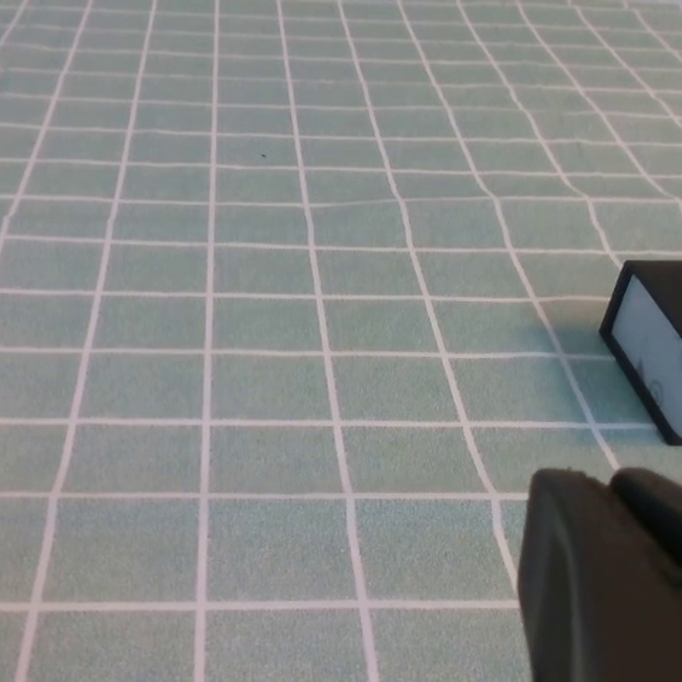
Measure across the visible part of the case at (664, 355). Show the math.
Real size ~ 7.1 cm
Edges: (664, 260), (664, 436)
Size in the image = 436 - 260 = 176 px
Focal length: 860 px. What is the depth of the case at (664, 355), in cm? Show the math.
Distance from the camera = focal length * real size / size in the image = 860 * 7.1 / 176 = 34.7 cm
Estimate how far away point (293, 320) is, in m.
0.364
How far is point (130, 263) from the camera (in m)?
0.392
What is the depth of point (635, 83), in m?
0.583
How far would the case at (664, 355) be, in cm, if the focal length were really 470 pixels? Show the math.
Distance from the camera = focal length * real size / size in the image = 470 * 7.1 / 176 = 19.0 cm
